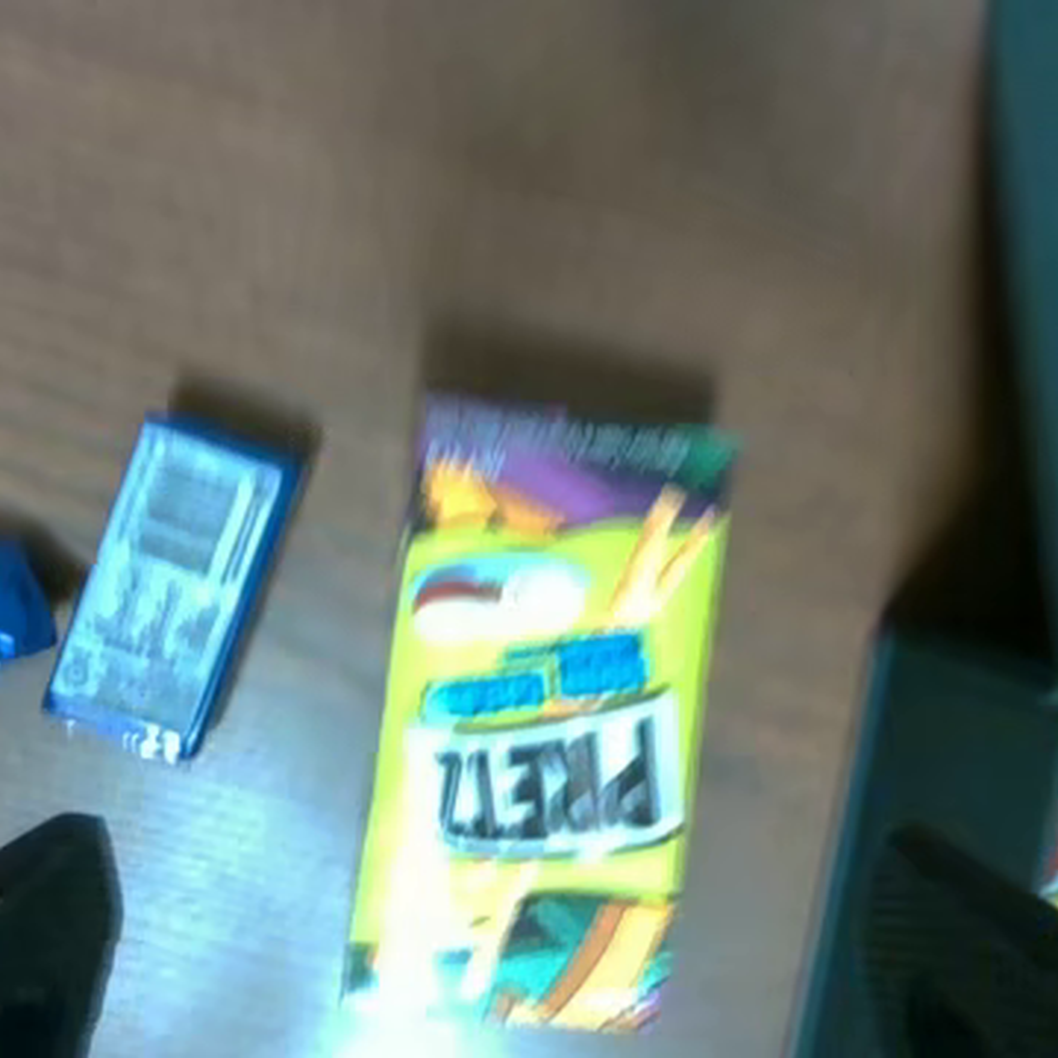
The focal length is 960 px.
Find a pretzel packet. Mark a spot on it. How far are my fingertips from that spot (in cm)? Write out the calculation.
Where the fingertips would meet: at (472, 868), depth ≈ 9.5 cm
Pretzel packet: at (568, 524), depth ≈ 22.0 cm
Forward = object depth - fingertip depth = 22.0 - 9.5 = 12.5 cm
Right of the fingertips ≈ 2.1 cm
Down from the fingertips ≈ -3.5 cm
Distance = √(forward² + right² + down²) = √(12.5² + 2.1² + (-3.5)²) = 13.1 cm
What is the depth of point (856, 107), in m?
0.251
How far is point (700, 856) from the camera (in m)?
0.261
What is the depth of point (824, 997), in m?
0.262
